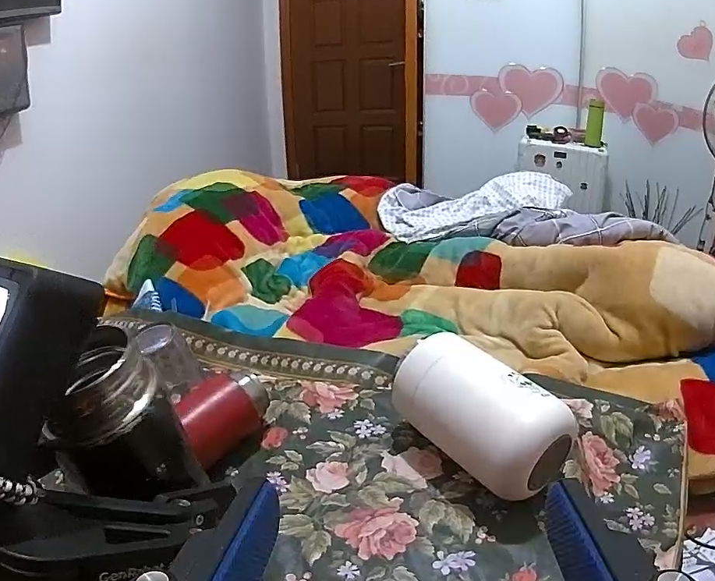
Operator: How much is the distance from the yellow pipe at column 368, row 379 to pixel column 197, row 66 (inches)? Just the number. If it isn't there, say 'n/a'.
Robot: n/a
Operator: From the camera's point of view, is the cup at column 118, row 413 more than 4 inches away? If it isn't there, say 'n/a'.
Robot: yes
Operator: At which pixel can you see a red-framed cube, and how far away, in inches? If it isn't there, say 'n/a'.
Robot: n/a
